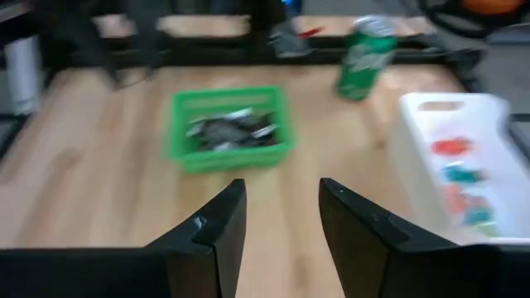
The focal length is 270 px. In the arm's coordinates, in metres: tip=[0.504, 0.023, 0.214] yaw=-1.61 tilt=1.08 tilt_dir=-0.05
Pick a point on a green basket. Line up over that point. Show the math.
Green basket: pixel (207, 103)
Where the gripper would land: below the image
Offset right in the image: about -0.088 m
Offset up in the image: about 0.243 m
Image right, in the arm's axes = (cos(yaw), sin(yaw)) = (cos(-1.61), sin(-1.61)) = (-0.039, -0.999)
Image up, in the arm's axes = (-sin(yaw), cos(yaw)) = (0.999, -0.039)
Move = offset right * image right + offset up * image up = -0.088 * (-0.039, -0.999) + 0.243 * (0.999, -0.039) = (0.246, 0.078) m
Goal = tip + move = (0.504, 0.023) + (0.246, 0.078) = (0.750, 0.101) m
Length of the move = sqrt(0.246^2 + 0.078^2) = 0.258 m
Already lined up (within 0.02 m)? 0.258 >= 0.02, so no
